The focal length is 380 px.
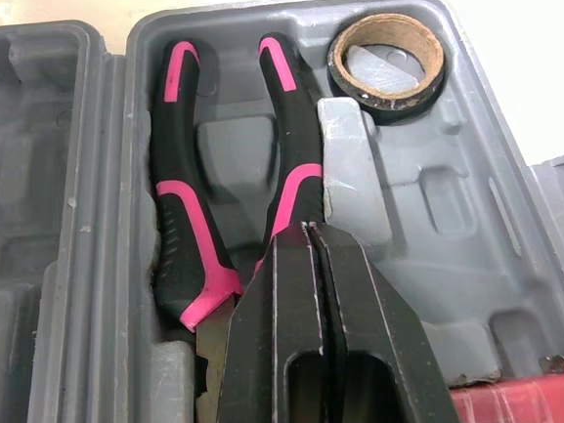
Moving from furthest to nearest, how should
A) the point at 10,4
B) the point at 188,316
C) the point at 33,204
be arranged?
the point at 10,4, the point at 33,204, the point at 188,316

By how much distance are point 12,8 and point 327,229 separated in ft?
0.531

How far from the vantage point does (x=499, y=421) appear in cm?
8.3

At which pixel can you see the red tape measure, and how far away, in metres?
(518, 414), 0.084 metres

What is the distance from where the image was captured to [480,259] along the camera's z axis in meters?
0.108

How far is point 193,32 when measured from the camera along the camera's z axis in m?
0.132

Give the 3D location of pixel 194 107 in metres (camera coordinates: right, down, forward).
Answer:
(-0.029, -0.034, 0.123)

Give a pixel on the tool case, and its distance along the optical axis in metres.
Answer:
[466,272], 0.107 metres

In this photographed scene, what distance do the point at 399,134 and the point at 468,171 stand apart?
2.4cm

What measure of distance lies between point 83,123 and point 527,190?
0.407 ft

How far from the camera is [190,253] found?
0.310 ft

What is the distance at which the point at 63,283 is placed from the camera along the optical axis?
3.56 inches

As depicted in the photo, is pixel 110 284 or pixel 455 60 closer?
pixel 110 284

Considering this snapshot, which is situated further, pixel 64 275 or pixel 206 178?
pixel 206 178

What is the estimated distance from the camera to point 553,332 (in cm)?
9.6

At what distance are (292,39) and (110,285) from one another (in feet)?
0.332

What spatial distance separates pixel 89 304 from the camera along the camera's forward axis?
3.51 inches

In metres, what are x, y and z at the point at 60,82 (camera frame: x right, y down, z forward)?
(-0.076, -0.044, 0.128)

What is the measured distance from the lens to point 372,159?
11.4cm
